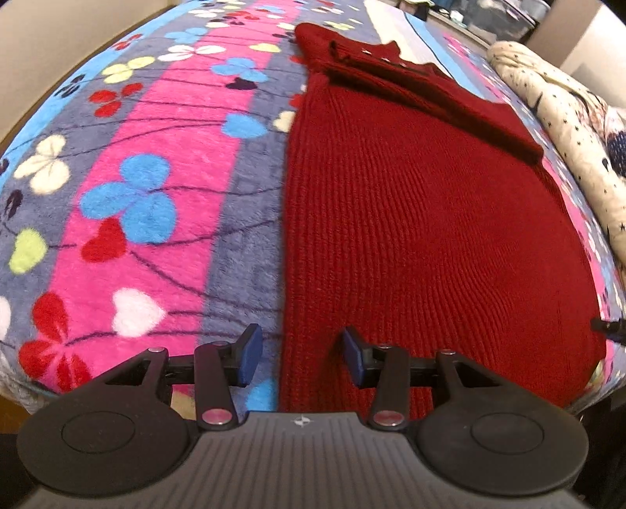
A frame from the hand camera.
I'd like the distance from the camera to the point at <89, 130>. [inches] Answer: Roughly 7.2 in.
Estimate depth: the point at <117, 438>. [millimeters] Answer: It's about 44 mm away.
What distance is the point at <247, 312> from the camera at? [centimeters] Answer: The point at <247, 312> sits about 16.2 cm away.
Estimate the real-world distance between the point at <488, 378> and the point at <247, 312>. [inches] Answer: My estimate is 5.0 in.
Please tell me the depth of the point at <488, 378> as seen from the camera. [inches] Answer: I'd say 2.8 in.
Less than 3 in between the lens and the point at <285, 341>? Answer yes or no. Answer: No.
